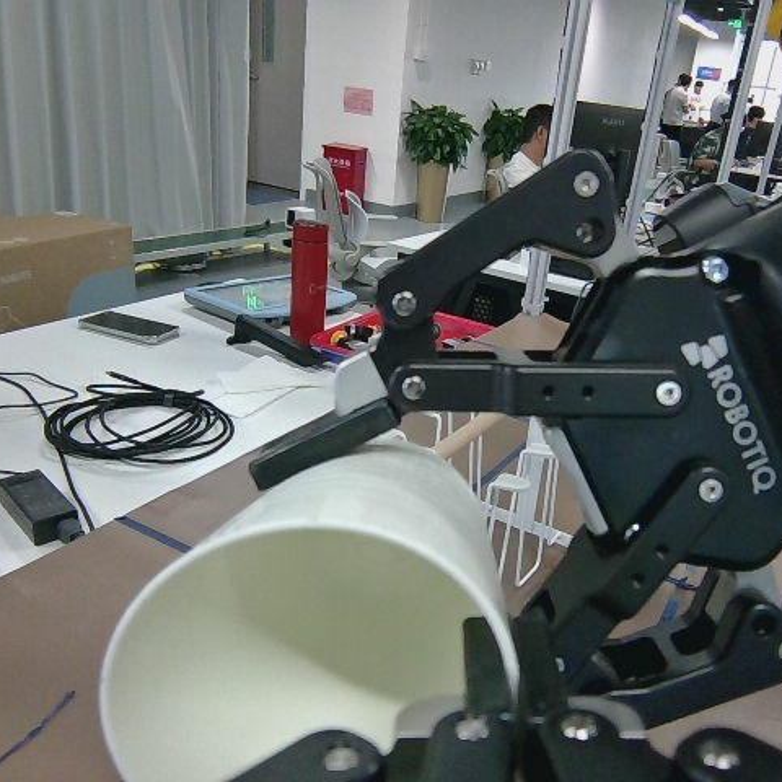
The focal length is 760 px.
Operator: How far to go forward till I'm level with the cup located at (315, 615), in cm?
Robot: It's 4.5 cm.
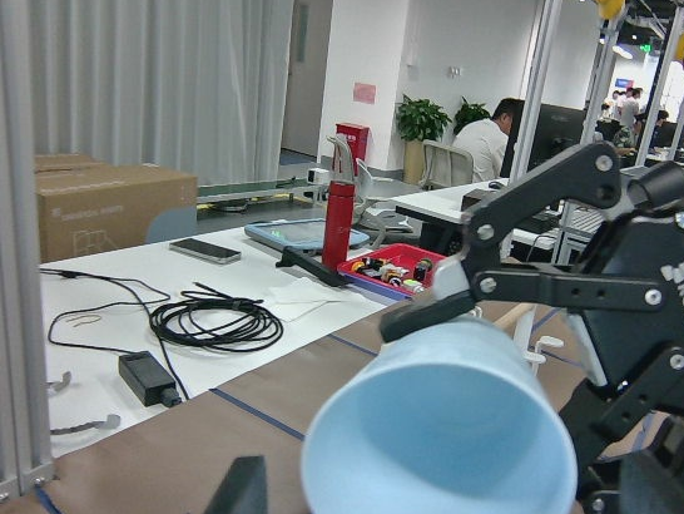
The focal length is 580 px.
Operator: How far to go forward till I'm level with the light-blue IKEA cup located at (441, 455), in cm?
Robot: It's 8.0 cm.
